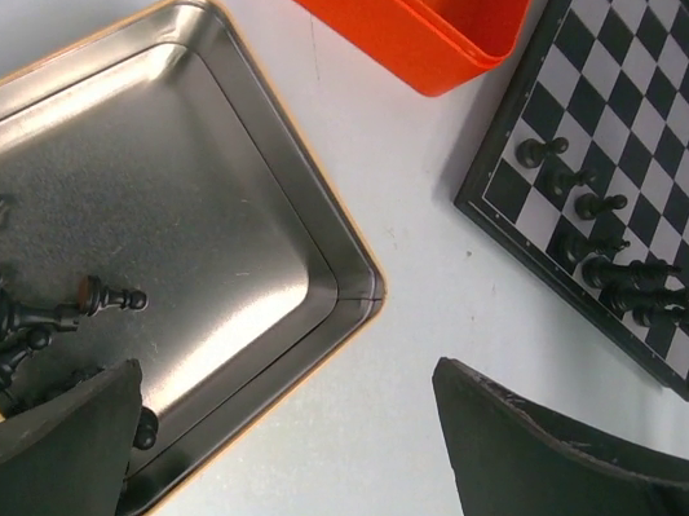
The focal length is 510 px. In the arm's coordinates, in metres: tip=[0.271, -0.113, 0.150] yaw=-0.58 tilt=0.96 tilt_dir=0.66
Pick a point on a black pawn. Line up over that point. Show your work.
Black pawn: pixel (97, 296)
Spot straight below the gripper: (181, 333)
Offset right in the picture ~ -0.044 m
Offset up in the picture ~ 0.020 m
Picture right, in the arm's axes = (cos(yaw), sin(yaw)) = (cos(-0.58), sin(-0.58)) = (0.836, -0.548)
Picture up, in the arm's axes = (-sin(yaw), cos(yaw)) = (0.548, 0.836)
Move = offset right * picture right + offset up * picture up = -0.044 * (0.836, -0.548) + 0.020 * (0.548, 0.836) = (-0.026, 0.041) m
Target = tip + move = (0.271, -0.113) + (-0.026, 0.041) = (0.245, -0.072) m
Length of the move = sqrt((-0.026)**2 + 0.041**2) = 0.049 m
Lined up before moving (within 0.02 m)? 0.049 >= 0.02, so no
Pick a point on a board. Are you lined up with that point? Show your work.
Board: pixel (608, 75)
Spot straight below the gripper: (181, 333)
Offset right in the picture ~ 0.338 m
Offset up in the picture ~ 0.196 m
Picture right, in the arm's axes = (cos(yaw), sin(yaw)) = (cos(-0.58), sin(-0.58)) = (0.836, -0.548)
Picture up, in the arm's axes = (-sin(yaw), cos(yaw)) = (0.548, 0.836)
Move = offset right * picture right + offset up * picture up = 0.338 * (0.836, -0.548) + 0.196 * (0.548, 0.836) = (0.390, -0.021) m
Target = tip + move = (0.271, -0.113) + (0.390, -0.021) = (0.661, -0.134) m
Length of the move = sqrt(0.390**2 + (-0.021)**2) = 0.391 m
Lined up (within 0.02 m)? 0.391 >= 0.02, so no
